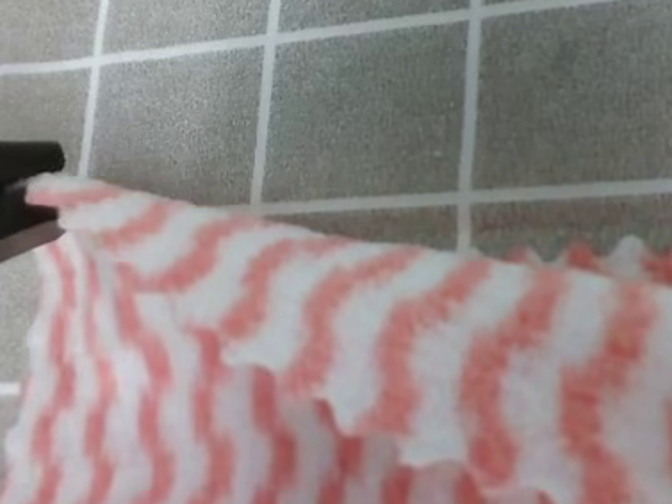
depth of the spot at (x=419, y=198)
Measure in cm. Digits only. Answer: 21.3
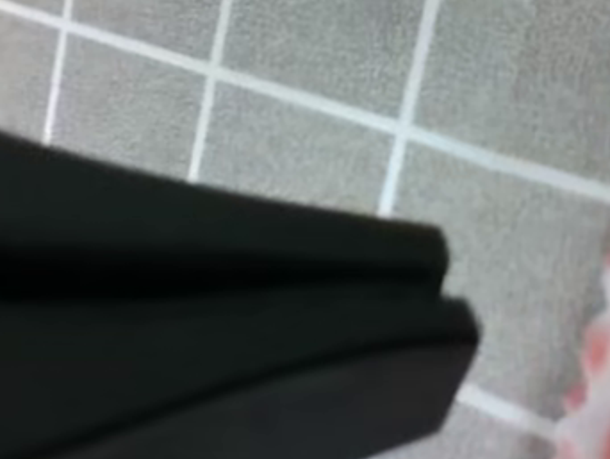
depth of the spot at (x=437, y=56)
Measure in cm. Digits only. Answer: 18.5
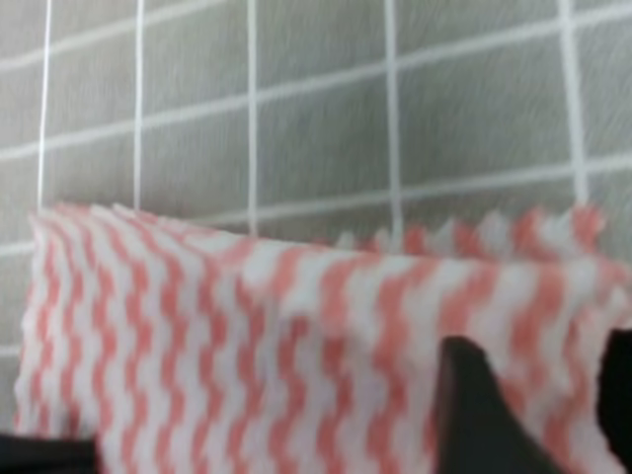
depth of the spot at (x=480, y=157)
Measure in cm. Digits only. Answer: 16.5
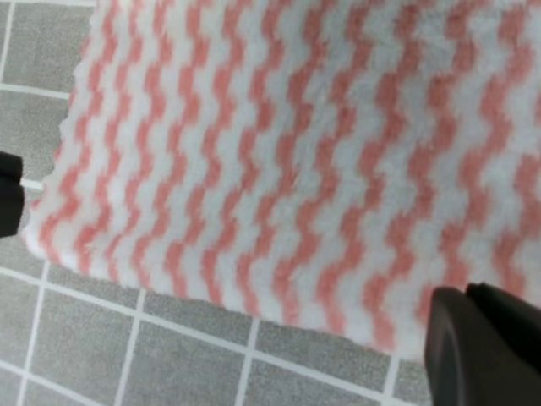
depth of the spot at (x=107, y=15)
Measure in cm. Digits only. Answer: 20.7
